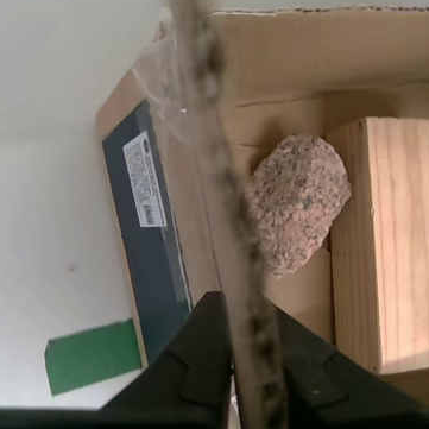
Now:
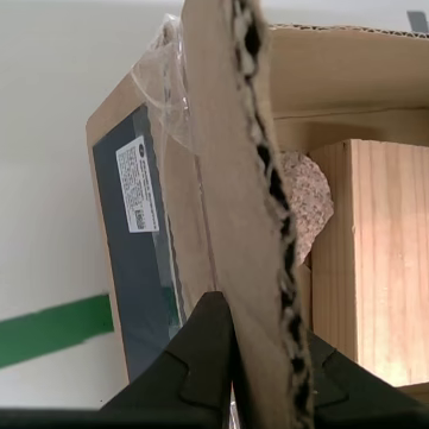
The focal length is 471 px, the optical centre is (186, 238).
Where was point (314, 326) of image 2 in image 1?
[335, 310]
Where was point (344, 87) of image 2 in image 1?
[356, 64]
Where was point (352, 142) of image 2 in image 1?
[367, 120]
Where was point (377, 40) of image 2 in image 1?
[388, 16]
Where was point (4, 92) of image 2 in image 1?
[10, 91]
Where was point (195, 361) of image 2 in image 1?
on the gripper
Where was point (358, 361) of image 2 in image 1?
[381, 345]
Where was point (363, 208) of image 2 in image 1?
[381, 189]
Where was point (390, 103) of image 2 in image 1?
[407, 77]
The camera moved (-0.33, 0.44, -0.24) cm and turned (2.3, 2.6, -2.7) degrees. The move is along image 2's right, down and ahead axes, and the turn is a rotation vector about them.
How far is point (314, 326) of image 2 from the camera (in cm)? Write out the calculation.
Same point in image 1: (335, 310)
Lens distortion: small
Corrected for the turn = (335, 310) rotated by (-2.3, -2.6, 2.7) degrees = (309, 335)
Disparity in y = 335 - 326 = 9 px, too small to triangulate
Depth ≈ 25.2 cm
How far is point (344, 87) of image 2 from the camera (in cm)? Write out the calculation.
Same point in image 1: (356, 64)
Lens distortion: small
Corrected for the turn = (356, 64) rotated by (-2.3, -2.6, 2.7) degrees = (337, 95)
Disparity in y = 95 - 87 = 8 px, too small to triangulate
Depth ≈ 20.7 cm
